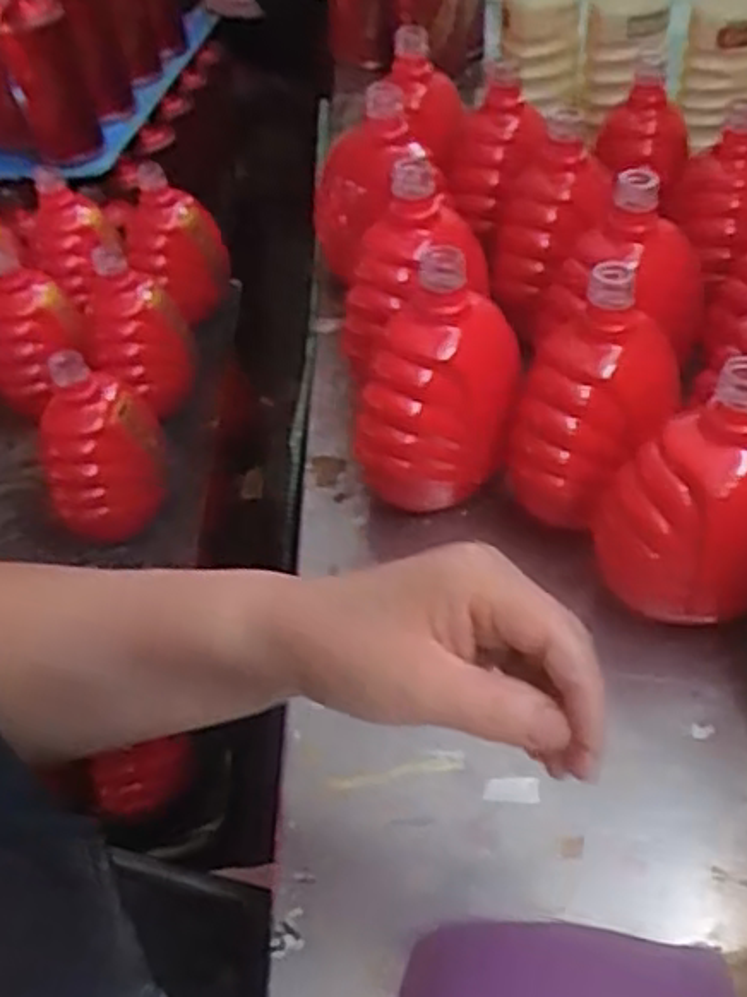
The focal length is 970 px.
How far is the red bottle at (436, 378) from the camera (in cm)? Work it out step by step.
Edge pixels: (461, 252), (394, 508)
Physical size ≈ 16.8 cm
Apparent size = √((461 − 394)² + (508 − 252)²) = 265 px
Depth = focal length × physical size / apparent size = 970 × 16.8 / 265 = 61.5 cm
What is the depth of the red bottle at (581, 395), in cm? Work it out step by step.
Edge pixels: (654, 318), (518, 505)
Physical size ≈ 14.3 cm
Apparent size = √((654 − 518)² + (505 − 318)²) = 231 px
Depth = focal length × physical size / apparent size = 970 × 14.3 / 231 = 60.0 cm
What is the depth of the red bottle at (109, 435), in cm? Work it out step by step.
Edge pixels: (76, 352), (76, 535)
Physical size ≈ 15.0 cm
Apparent size = 535 − 352 = 183 px
Depth = focal length × physical size / apparent size = 970 × 15.0 / 183 = 79.5 cm
